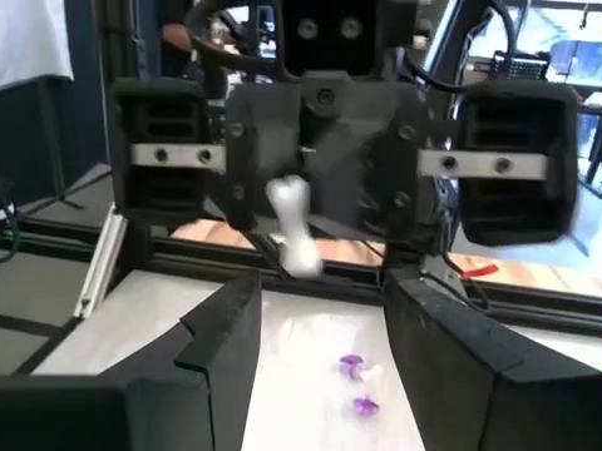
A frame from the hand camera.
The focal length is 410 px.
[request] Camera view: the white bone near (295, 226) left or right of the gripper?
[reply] Left.
